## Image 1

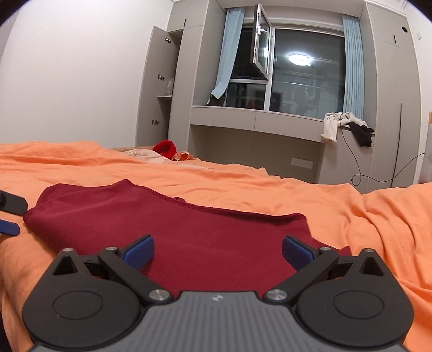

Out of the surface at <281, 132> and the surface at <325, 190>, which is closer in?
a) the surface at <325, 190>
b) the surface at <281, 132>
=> a
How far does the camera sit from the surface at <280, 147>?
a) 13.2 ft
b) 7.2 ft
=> b
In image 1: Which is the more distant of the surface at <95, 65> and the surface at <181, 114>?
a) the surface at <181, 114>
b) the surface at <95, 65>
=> a
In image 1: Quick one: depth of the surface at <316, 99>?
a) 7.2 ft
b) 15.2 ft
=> a
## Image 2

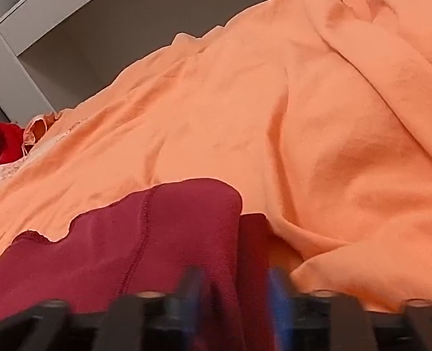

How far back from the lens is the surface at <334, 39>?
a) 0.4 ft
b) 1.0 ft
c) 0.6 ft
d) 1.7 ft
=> b
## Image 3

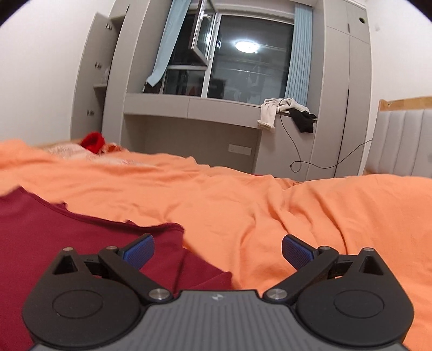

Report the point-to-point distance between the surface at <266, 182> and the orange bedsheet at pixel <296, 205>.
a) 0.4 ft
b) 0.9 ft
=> a
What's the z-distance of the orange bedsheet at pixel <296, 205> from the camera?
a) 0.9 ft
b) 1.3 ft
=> b
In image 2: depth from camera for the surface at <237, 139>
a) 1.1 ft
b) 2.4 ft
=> a
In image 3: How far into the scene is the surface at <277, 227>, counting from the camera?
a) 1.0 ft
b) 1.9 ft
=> a
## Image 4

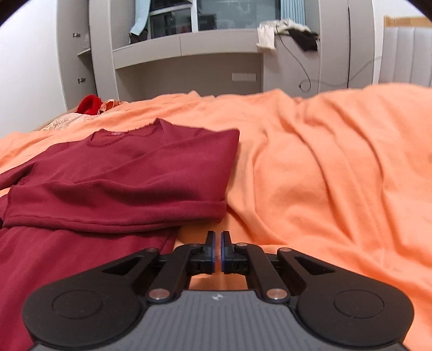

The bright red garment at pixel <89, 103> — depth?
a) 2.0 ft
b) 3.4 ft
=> b
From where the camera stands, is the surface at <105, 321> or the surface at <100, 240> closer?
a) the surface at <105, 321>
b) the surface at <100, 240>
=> a
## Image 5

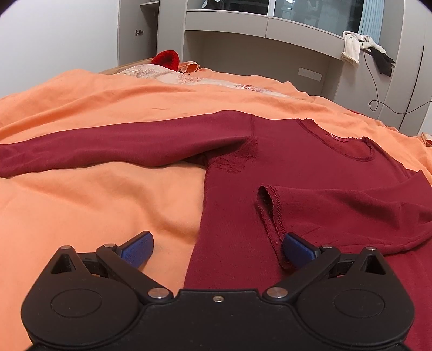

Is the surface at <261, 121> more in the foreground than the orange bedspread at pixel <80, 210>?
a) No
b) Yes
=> a
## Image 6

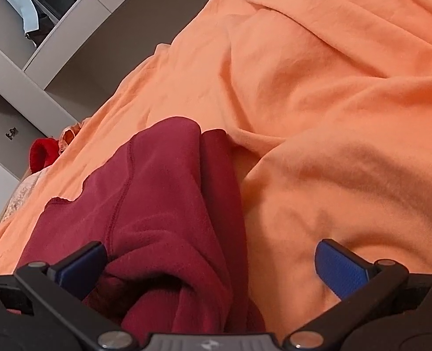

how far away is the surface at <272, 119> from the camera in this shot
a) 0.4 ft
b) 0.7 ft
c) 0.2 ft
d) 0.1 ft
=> b
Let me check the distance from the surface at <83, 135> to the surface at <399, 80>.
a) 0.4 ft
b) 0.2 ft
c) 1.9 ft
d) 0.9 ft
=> c
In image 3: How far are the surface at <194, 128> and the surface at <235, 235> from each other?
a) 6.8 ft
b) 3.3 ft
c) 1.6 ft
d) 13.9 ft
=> a
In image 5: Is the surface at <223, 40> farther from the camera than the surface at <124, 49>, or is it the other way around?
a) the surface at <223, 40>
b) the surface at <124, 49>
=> a
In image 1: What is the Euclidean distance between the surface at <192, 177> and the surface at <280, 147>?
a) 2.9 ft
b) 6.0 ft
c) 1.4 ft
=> b
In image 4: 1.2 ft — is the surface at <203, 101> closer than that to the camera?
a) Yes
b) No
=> b
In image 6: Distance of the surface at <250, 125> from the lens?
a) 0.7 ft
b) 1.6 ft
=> a
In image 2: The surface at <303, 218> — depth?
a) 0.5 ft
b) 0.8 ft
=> b
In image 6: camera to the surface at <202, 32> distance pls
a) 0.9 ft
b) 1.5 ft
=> b
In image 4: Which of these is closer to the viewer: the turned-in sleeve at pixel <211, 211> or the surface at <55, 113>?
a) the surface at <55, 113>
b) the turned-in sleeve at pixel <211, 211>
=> b
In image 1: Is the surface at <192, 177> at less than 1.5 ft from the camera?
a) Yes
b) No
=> b
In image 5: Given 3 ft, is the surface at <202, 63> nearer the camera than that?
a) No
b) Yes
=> a
